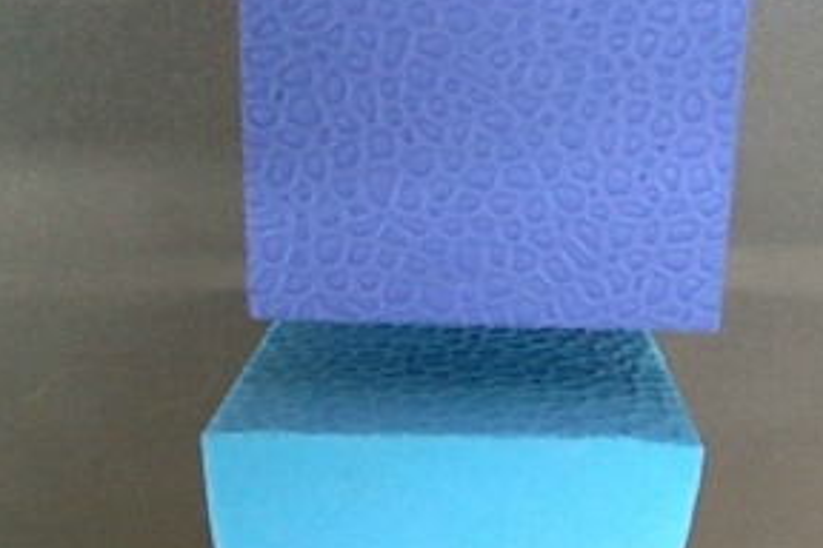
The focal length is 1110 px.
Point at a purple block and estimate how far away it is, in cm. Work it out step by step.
Pixel: (495, 24)
Edge pixels: (243, 73), (737, 86)
Size in pixels = √((737 - 243)² + (86 - 73)²) = 494 px
Physical size ≈ 5.3 cm
Distance = focal length · physical size / size in pixels = 1110 · 5.3 / 494 = 11.9 cm
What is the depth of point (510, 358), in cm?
14.6
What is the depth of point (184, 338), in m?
0.199
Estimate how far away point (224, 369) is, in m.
0.201
